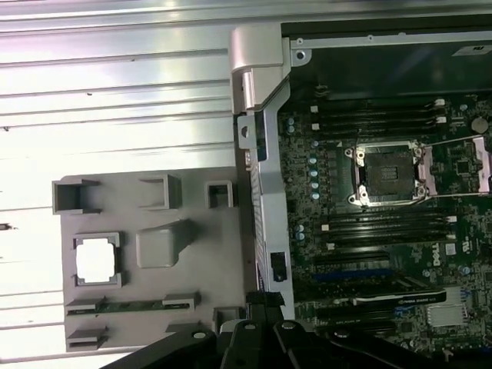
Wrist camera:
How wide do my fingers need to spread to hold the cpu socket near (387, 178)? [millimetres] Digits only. 79
